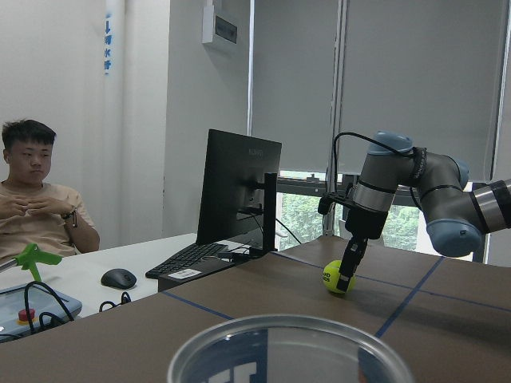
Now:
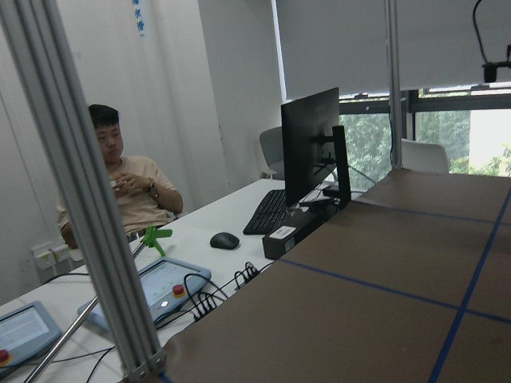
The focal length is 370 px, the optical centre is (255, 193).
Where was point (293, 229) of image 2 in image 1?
[198, 272]
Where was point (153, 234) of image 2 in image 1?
[33, 255]
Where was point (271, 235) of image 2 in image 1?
[170, 275]
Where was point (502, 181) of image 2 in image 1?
[432, 258]
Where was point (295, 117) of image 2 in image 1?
[224, 150]
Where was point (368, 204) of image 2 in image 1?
[286, 258]
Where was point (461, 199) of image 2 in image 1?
[384, 266]
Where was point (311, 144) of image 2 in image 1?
[239, 187]
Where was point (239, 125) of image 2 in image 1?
[186, 181]
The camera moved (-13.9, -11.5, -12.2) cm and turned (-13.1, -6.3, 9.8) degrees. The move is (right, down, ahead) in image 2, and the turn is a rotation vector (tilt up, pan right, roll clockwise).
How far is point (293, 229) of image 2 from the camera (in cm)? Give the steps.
Same point in image 1: (198, 272)
Lens distortion: small
Corrected for the turn = (198, 272) rotated by (13.1, 6.3, -9.8) degrees = (247, 191)
Disparity in x = 247 - 293 = -46 px
Pixels from centre = 247 - 255 = -8 px
Depth = (focal length × move right - pixels from centre × move ahead) / disparity = (370 × (-13.9) - (-8) × (-12.2)) / (-46) = (-5143 - 97.6) / (-46) = -5240.6 / (-46) = 113.9 cm
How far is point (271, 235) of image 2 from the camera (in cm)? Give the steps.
Same point in image 1: (170, 275)
Lens distortion: small
Corrected for the turn = (170, 275) rotated by (13.1, 6.3, -9.8) degrees = (221, 198)
Disparity in x = 221 - 271 = -50 px
Pixels from centre = 221 - 255 = -34 px
Depth = (focal length × move right - pixels from centre × move ahead) / disparity = (370 × (-13.9) - (-34) × (-12.2)) / (-50) = (-5143 - 414.8) / (-50) = -5557.8 / (-50) = 111.2 cm
